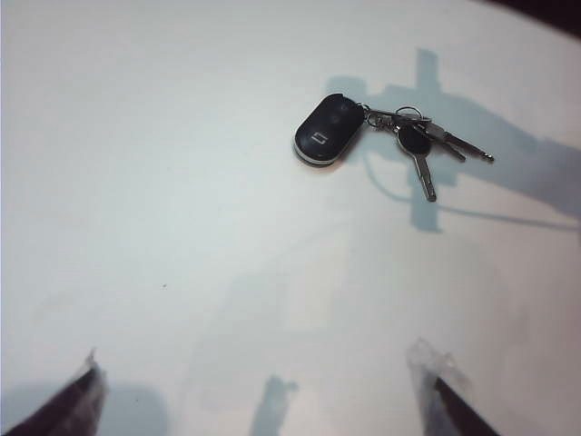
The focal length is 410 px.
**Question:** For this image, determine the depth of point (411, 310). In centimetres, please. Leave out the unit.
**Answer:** 26

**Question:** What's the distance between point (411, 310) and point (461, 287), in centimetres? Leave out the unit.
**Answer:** 4

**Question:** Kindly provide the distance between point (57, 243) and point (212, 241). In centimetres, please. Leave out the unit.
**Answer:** 8

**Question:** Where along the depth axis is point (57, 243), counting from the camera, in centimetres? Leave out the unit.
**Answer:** 23

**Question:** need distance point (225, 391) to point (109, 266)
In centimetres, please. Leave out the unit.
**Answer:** 9

